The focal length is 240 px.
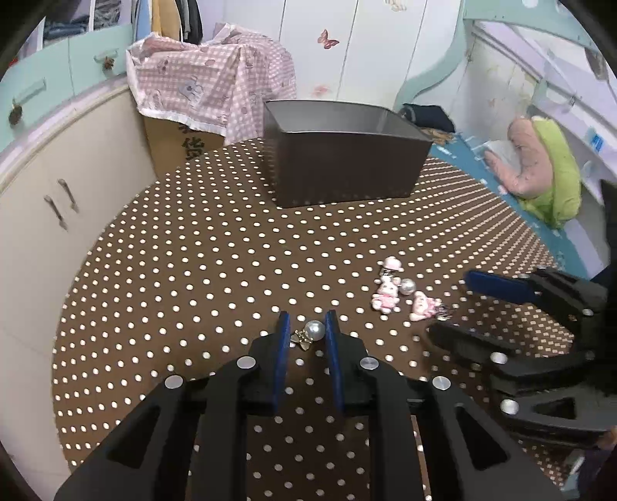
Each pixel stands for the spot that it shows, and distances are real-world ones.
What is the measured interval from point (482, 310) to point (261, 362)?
171 millimetres

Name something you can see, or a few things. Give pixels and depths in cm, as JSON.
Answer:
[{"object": "dark open box", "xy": [343, 162], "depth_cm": 17.5}, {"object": "carton", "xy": [172, 142], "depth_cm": 75.2}, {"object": "gold bow", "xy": [309, 332], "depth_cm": 12.7}]

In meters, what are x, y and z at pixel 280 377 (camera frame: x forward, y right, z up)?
(0.080, -0.011, -0.044)

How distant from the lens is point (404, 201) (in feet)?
0.736

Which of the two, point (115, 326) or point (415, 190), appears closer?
point (115, 326)

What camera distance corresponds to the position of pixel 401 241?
0.187m

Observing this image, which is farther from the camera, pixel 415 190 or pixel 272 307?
pixel 415 190

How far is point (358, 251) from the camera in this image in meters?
0.175

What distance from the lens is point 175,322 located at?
0.409ft

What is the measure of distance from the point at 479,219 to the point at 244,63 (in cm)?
75.4

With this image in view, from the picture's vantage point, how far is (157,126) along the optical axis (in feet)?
2.237

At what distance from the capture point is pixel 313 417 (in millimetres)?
102

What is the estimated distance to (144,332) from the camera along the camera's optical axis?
0.116 metres

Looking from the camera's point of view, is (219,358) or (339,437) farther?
(219,358)

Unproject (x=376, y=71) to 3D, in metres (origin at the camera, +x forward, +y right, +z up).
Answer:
(1.075, 0.407, 1.137)

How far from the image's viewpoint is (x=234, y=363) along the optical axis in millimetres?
77

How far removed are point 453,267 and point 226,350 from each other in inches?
7.19

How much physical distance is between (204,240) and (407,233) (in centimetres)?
16.5
